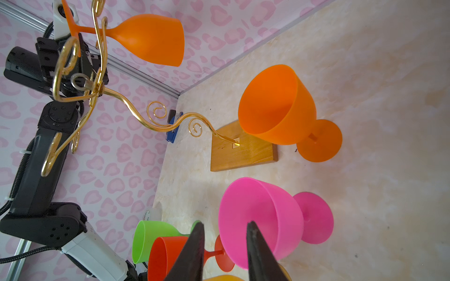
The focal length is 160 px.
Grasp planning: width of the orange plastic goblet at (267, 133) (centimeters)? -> I'd put it at 7.1 cm.
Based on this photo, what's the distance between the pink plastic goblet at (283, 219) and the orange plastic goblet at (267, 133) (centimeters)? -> approx 8.2 cm
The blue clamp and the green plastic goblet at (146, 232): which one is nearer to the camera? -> The green plastic goblet is nearer.
